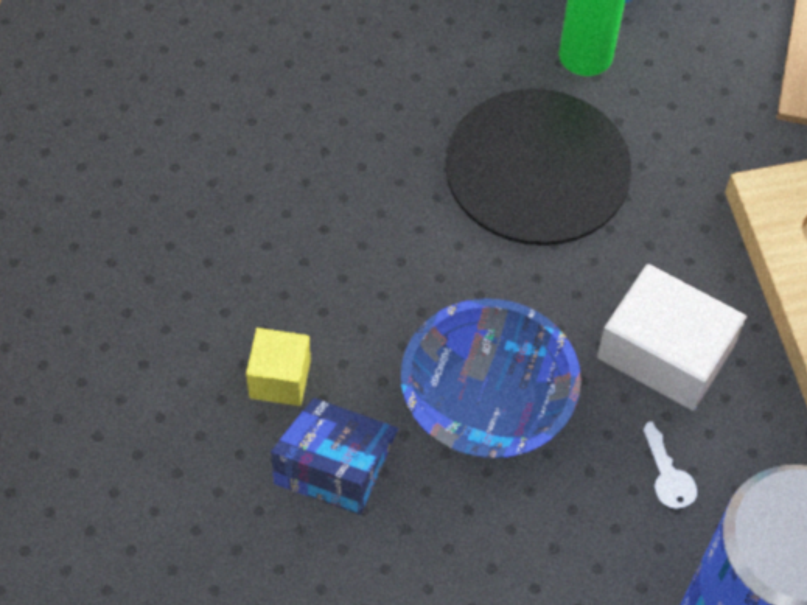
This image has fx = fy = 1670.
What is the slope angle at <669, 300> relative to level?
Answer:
Approximately 0 deg.
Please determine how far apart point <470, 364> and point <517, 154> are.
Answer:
Approximately 133 millimeters.
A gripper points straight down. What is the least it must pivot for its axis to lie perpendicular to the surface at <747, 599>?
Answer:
Approximately 90 deg.
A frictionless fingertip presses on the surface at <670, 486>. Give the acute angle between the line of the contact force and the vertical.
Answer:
Approximately 0 deg.
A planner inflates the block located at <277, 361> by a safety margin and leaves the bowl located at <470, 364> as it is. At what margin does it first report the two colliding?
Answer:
Approximately 48 millimeters.
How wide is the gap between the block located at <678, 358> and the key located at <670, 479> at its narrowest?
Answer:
Approximately 17 millimeters.
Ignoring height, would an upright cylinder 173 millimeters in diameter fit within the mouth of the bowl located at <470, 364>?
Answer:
No.
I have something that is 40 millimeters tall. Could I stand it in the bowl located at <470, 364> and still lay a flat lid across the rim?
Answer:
No.
